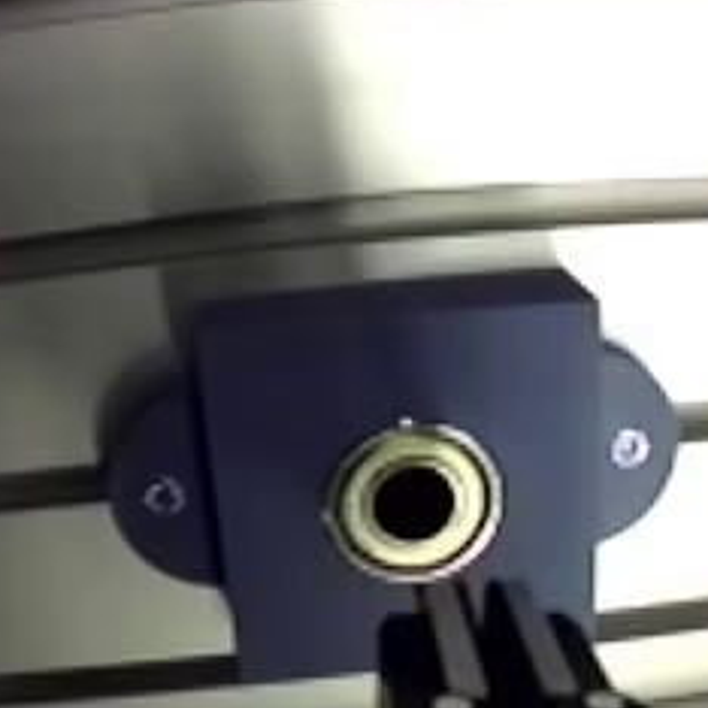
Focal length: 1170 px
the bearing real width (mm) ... 33
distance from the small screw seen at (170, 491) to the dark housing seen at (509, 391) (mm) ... 71
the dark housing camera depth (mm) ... 212
